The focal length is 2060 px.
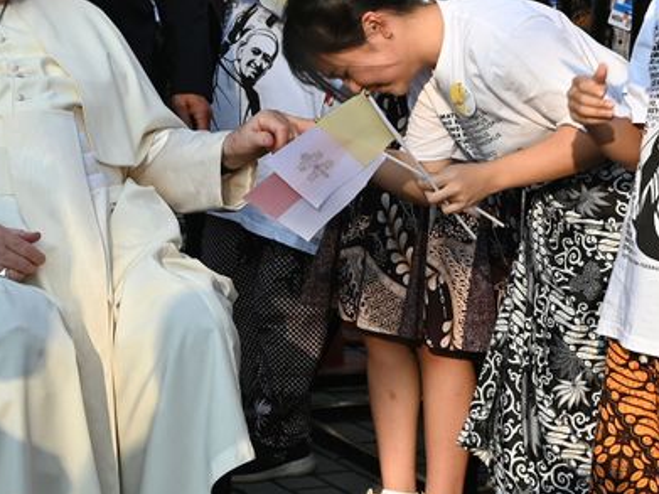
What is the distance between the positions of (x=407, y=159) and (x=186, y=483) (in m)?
0.98

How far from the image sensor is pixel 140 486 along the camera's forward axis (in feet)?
15.0

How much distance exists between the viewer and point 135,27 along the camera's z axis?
253 inches

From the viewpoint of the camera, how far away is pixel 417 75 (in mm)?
5138

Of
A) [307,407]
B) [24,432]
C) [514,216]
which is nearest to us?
[24,432]

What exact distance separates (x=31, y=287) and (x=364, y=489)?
2.02 meters

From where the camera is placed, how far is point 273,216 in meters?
4.85

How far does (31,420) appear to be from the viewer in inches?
173

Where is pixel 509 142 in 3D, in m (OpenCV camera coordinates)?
(0.43, -0.25, 4.87)

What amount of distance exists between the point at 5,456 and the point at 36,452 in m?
0.08

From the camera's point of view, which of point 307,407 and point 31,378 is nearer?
point 31,378

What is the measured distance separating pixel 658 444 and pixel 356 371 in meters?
3.40

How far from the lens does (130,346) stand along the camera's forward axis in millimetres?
4668

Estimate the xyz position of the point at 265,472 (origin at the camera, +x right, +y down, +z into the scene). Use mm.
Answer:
(-194, 695, 6435)

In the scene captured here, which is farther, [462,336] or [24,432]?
[462,336]

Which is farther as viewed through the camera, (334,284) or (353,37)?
(334,284)

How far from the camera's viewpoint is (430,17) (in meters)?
4.93

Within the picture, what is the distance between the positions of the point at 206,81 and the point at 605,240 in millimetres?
1847

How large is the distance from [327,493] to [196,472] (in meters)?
1.78

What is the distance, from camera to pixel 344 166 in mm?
4779

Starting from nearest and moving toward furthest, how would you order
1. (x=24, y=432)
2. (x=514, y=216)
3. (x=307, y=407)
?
(x=24, y=432) → (x=514, y=216) → (x=307, y=407)

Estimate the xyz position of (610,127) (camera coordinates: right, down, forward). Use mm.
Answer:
(612, -260, 4440)

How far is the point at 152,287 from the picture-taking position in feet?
15.5
